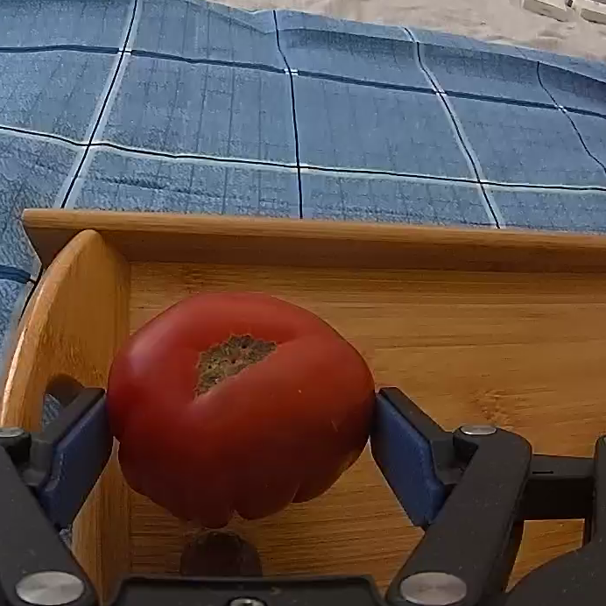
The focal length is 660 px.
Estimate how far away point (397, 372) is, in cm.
23.3
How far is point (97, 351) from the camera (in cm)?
20.7
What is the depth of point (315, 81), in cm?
41.7
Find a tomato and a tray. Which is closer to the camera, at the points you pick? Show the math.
Tomato: at (241, 406), depth ≈ 13.1 cm
Tray: at (528, 331), depth ≈ 25.9 cm
Comparison: 13.1 < 25.9
Closer to the camera: tomato
